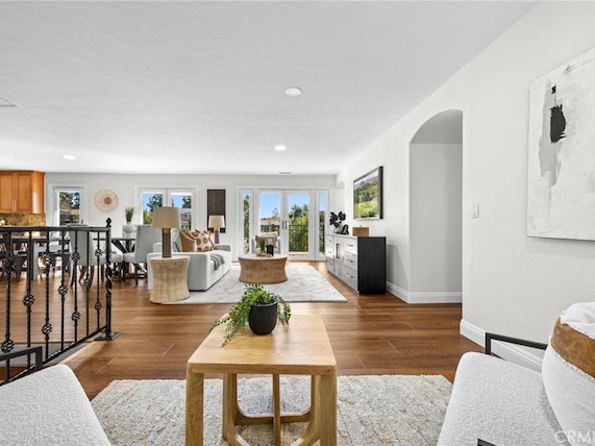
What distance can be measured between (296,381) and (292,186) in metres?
6.86

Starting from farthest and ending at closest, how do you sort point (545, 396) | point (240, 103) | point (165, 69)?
point (240, 103) > point (165, 69) > point (545, 396)

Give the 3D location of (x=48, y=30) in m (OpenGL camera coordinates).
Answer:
(-1.73, 1.33, -2.12)

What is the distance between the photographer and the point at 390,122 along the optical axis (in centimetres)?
418

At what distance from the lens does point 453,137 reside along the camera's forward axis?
3.77 m

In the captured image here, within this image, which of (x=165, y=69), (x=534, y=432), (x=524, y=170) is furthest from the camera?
(x=165, y=69)

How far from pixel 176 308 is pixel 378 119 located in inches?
134

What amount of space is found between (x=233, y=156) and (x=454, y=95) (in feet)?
13.9

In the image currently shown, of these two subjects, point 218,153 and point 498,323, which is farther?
point 218,153

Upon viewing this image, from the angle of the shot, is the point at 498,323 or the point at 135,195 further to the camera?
the point at 135,195

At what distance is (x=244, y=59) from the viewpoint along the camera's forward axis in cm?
257

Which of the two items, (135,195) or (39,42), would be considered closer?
(39,42)

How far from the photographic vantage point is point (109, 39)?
2.23m

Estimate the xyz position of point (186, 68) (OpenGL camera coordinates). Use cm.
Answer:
(-97, 134, -269)

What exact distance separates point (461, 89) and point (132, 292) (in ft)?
15.5

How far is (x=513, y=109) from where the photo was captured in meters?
2.21

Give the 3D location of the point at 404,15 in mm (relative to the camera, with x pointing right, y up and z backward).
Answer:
(688, 1339, -2053)

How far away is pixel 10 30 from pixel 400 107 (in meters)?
3.53

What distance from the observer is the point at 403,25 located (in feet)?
7.10

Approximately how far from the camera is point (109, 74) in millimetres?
2765

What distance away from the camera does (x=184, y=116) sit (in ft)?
12.8

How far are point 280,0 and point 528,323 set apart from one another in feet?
8.38

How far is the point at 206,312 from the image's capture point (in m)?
3.47
